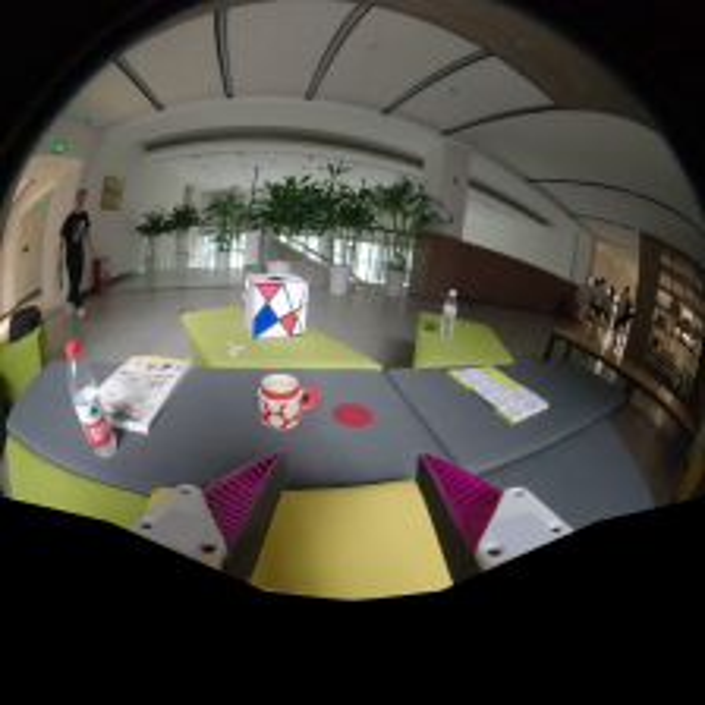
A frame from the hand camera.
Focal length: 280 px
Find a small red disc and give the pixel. (354, 413)
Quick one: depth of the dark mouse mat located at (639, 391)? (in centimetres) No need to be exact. No dark mouse mat in view, so I can't say.
